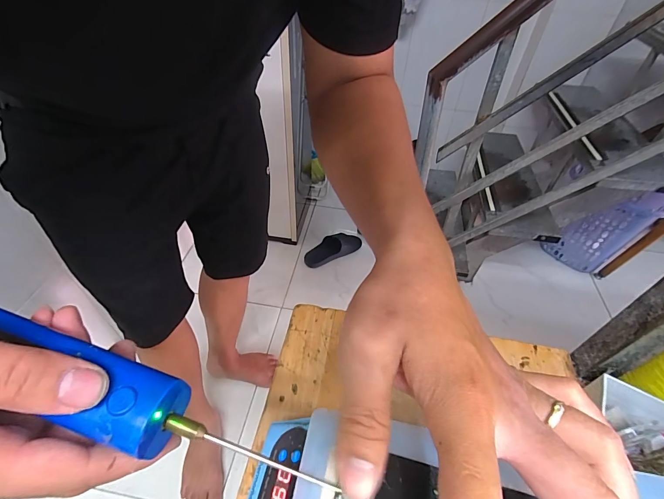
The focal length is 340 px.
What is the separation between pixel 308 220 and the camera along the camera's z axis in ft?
5.042

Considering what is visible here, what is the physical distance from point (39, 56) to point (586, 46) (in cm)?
138.6

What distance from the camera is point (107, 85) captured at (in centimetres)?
40.7

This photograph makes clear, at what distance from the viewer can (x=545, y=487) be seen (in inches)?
5.12

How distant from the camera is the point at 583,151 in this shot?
2.810 ft

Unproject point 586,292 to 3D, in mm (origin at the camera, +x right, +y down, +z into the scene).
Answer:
(966, 165, 1281)

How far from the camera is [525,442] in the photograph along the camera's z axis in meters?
0.139

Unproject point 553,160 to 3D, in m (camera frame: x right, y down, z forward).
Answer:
(0.757, -0.305, 1.154)

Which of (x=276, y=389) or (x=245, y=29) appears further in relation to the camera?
(x=245, y=29)

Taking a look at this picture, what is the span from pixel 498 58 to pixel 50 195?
0.771 meters

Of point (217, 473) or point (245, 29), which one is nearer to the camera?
point (245, 29)

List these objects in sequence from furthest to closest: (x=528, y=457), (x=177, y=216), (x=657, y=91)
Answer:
(x=657, y=91), (x=177, y=216), (x=528, y=457)

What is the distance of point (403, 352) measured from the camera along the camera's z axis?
0.509 feet

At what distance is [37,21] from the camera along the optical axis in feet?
1.117

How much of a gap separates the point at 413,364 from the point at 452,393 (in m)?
0.019

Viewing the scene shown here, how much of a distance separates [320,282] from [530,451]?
1.183m

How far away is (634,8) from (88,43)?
1358 mm

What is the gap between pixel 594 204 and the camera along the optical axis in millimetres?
1017

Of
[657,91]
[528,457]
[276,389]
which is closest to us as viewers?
[528,457]

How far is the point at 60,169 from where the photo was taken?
1.431ft

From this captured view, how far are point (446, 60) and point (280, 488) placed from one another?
2.369 ft

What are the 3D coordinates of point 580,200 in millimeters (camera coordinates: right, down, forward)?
(765, -151, 1039)

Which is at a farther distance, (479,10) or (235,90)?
(479,10)
